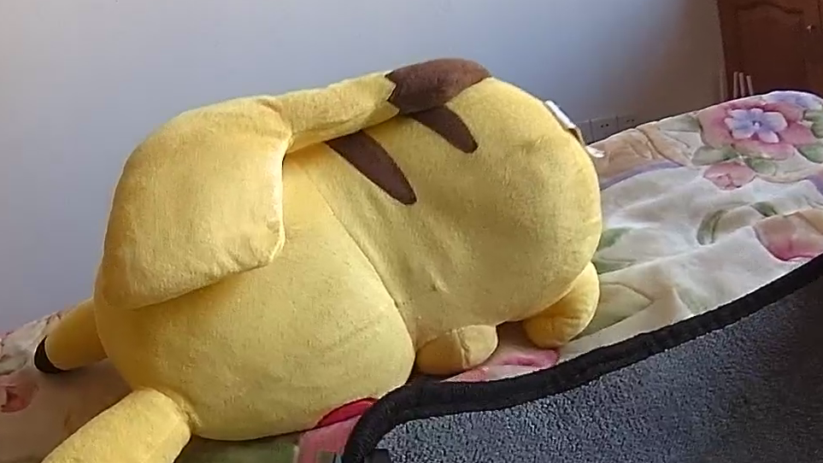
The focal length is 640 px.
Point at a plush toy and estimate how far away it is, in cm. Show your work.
Location: (352, 257)
Edges: (216, 103), (331, 412)
Span in pixels = sqrt((331 - 216)^2 + (412 - 103)^2) = 330 px
True span: about 21.9 cm
Distance = focal length * true span / span in pixels = 640 * 21.9 / 330 = 42.5 cm
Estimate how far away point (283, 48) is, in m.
1.293
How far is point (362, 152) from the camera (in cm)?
43.1
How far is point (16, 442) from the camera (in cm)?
47.7
